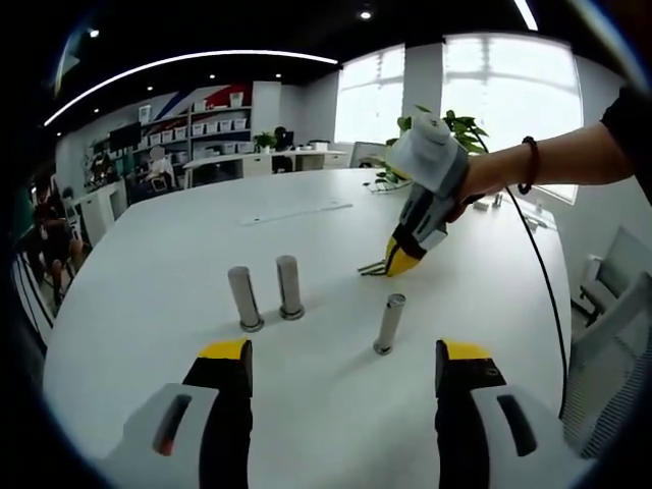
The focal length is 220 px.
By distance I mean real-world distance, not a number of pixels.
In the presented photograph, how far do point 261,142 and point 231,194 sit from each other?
2.855m

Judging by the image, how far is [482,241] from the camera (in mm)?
428

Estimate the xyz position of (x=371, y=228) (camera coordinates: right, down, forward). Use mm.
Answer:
(68, -40, 443)

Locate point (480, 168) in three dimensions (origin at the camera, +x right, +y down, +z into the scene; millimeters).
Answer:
(149, -83, 180)

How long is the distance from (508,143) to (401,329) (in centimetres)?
257.6

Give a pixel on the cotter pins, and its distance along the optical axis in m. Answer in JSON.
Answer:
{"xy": [371, 269], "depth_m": 0.307}

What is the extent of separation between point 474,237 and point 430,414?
439 mm

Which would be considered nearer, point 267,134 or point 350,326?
point 350,326

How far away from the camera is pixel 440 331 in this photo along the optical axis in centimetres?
20.3

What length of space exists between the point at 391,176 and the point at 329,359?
2.195 feet

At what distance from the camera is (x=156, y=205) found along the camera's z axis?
1.877 feet

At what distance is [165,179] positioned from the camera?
9.958 ft

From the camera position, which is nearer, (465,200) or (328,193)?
(465,200)

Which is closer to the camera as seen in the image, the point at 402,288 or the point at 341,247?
the point at 402,288

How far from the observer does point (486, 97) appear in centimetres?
158.5

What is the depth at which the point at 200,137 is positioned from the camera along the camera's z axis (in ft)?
12.135

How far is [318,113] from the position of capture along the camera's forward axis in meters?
4.515

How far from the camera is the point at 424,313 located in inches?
9.05

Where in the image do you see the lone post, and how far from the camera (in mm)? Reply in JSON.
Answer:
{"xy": [388, 323], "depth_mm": 162}
